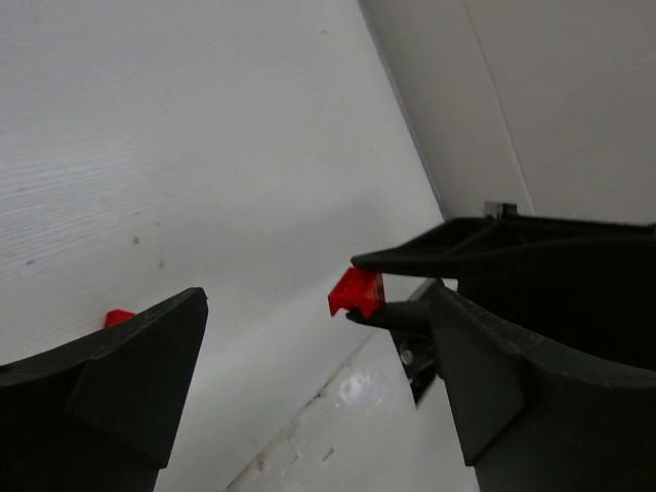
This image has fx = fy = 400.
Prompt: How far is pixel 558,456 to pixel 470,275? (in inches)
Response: 4.1 inches

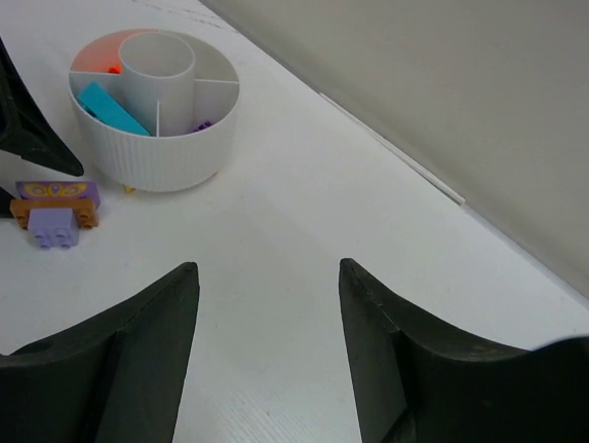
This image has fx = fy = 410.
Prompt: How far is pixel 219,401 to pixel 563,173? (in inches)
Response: 16.0 inches

